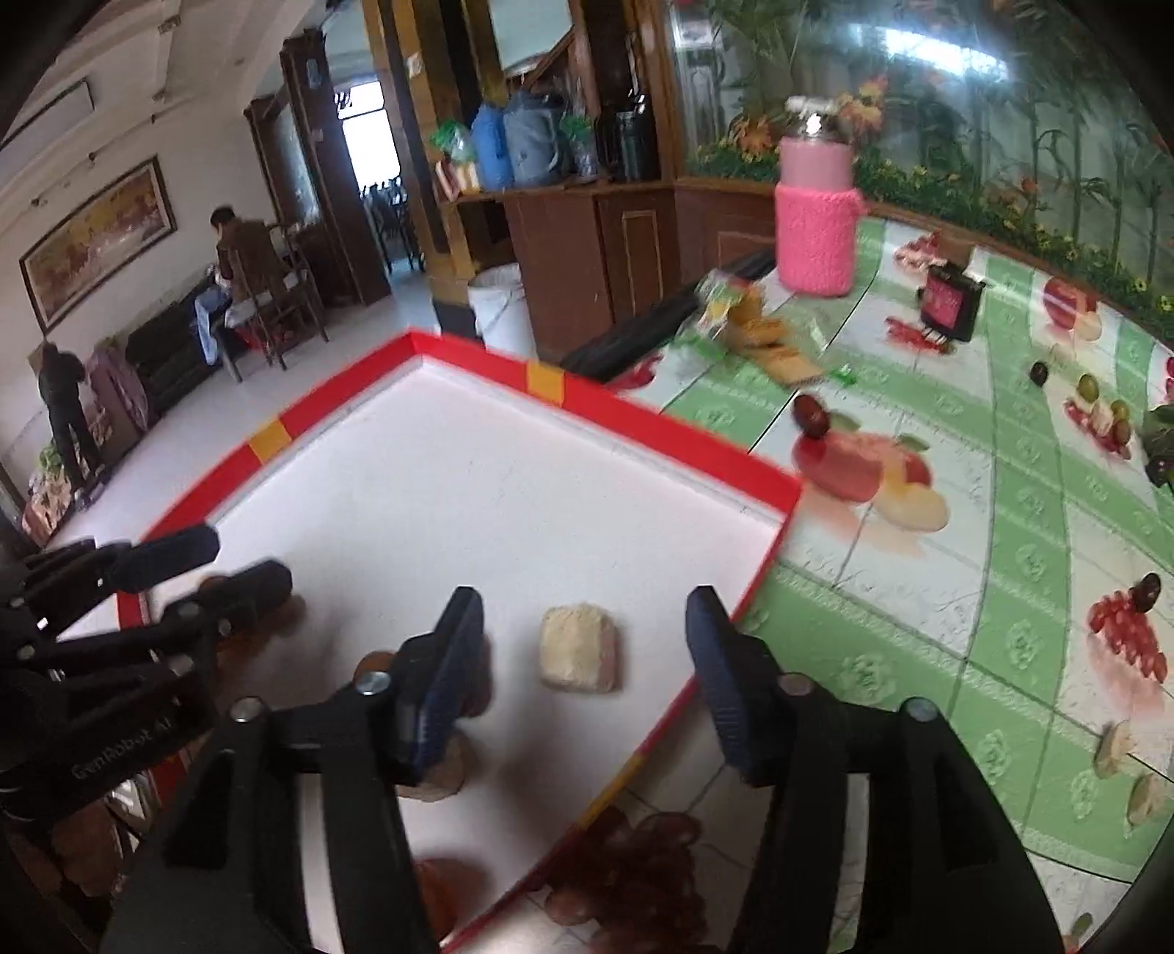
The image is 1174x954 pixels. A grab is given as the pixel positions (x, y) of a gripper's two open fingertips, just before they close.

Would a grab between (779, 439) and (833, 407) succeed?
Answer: Yes

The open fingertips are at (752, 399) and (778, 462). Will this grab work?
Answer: No

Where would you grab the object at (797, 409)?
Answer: [[782, 429], [834, 416]]

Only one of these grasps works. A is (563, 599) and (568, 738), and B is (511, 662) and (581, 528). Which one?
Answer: A

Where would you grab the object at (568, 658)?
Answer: [[514, 658], [647, 665]]

